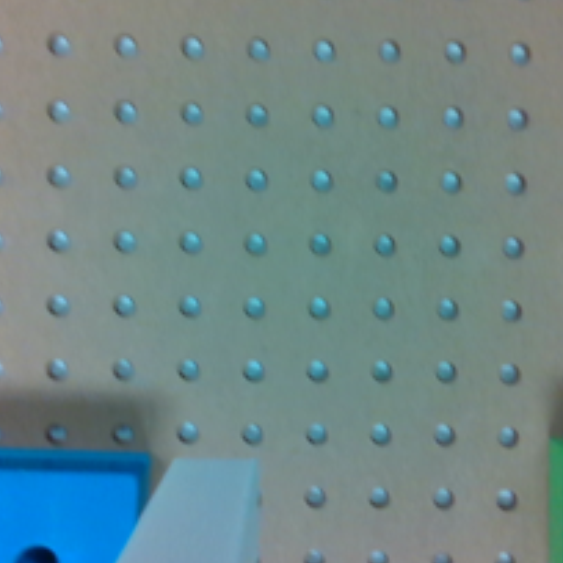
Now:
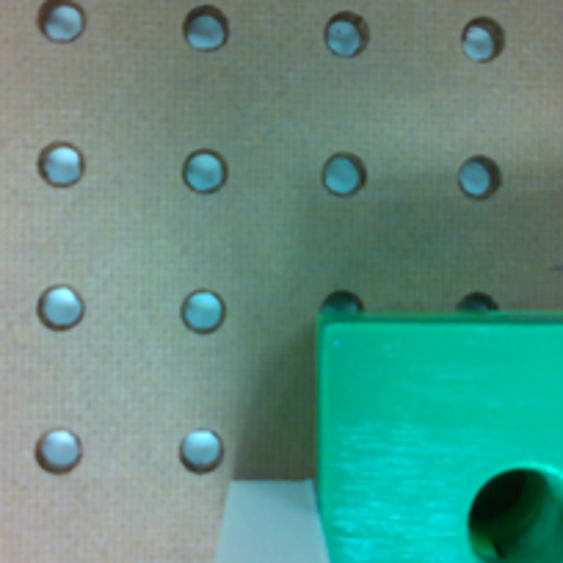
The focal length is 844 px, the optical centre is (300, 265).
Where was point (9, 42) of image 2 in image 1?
[425, 320]
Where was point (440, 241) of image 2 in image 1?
out of view
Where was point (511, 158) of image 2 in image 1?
out of view
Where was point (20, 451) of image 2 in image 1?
[429, 501]
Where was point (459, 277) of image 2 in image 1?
out of view
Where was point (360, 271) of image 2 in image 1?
out of view
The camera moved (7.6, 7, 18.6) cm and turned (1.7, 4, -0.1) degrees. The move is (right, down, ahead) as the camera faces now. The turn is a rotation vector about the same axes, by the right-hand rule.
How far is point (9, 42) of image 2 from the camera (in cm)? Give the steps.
Same point in image 1: (425, 320)
Lens distortion: small
Without the rotation = (425, 320) rotated by (-1.7, -4, 0.1) degrees = (365, 345)
Disparity in x = 365 - 9 = 356 px
Pixels from centre = 365 - 300 = 65 px
Depth = (focal length * move right - pixels from centre * move ahead) / disparity = (844 * 7.6 - 65 * 18.6) / 356 = (6414.4 - 1209) / 356 = 5205.4 / 356 = 14.6 cm
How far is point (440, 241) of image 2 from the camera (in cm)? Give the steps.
Same point in image 1: out of view, so can't triangulate
Depth by eye ~ 15.7 cm
